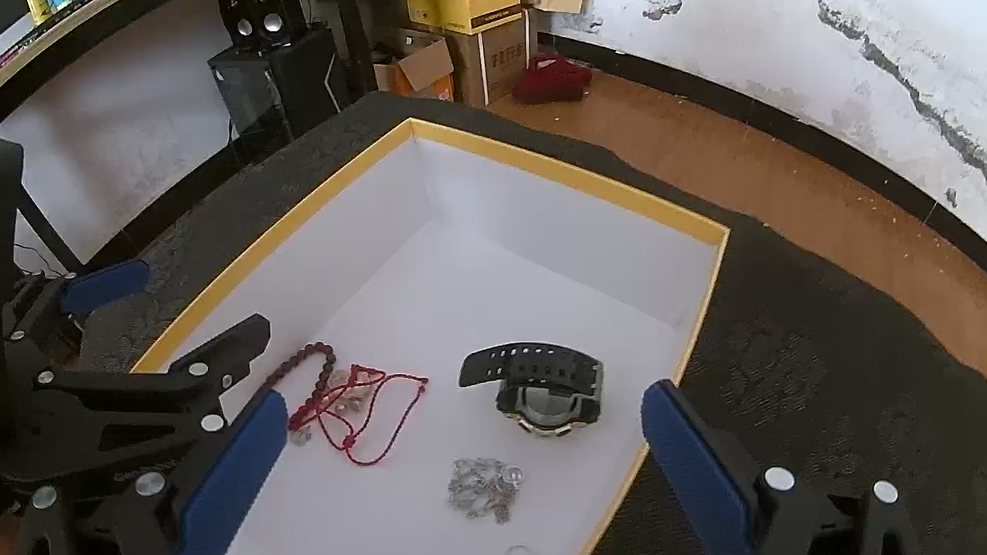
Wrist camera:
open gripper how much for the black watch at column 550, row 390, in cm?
8.2 cm
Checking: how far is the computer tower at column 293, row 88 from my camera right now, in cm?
93.0 cm
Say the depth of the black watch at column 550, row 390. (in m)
0.231 m
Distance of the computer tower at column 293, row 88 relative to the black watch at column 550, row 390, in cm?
97.9 cm
